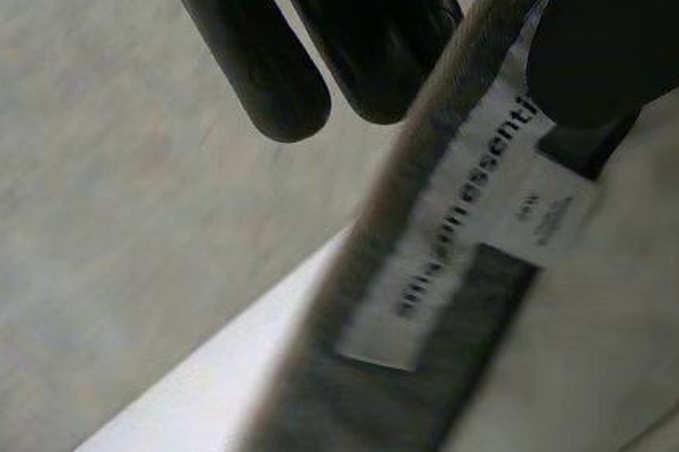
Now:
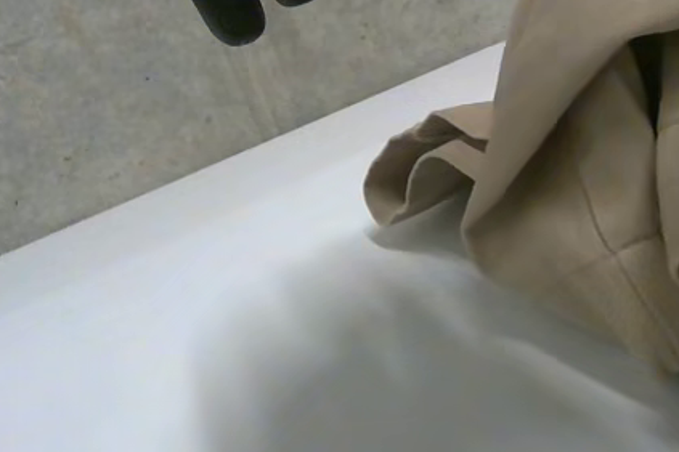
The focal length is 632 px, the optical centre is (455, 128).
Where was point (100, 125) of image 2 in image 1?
[369, 127]
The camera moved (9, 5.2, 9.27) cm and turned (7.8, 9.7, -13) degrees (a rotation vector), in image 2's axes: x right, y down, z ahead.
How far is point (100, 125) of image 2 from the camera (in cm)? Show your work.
Same point in image 1: (369, 127)
Lens distortion: small
With the camera's turn undone = (369, 127) rotated by (-7.8, -9.7, 13) degrees = (249, 182)
Parallax in x = 249 - 100 = 149 px
Pixels from centre = 249 - 455 = -206 px
Depth = (focal length × move right - pixels from centre × move ahead) / parallax = (632 × 9 - (-206) × 9.27) / 149 = (5688 - (-1909.62)) / 149 = 7597.62 / 149 = 51.0 cm
